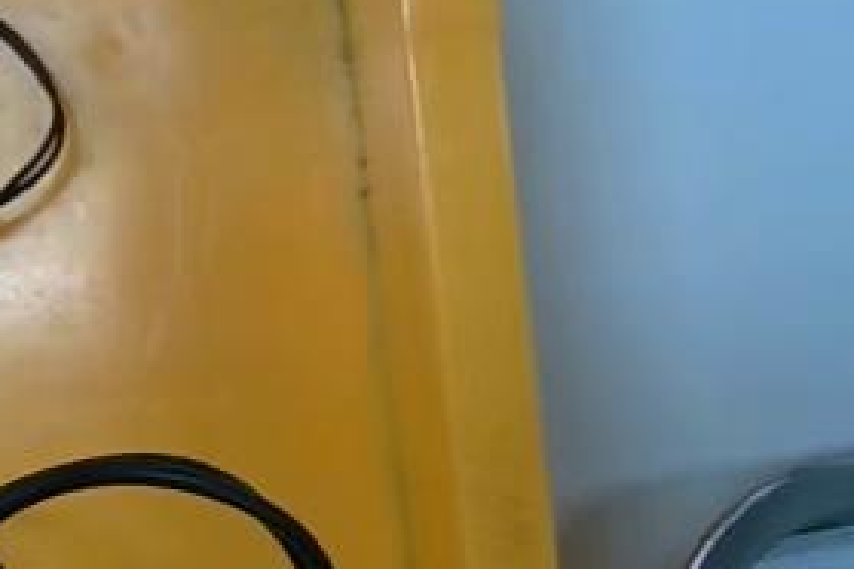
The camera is 267 mm above the table.
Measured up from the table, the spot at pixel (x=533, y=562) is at 66 mm.
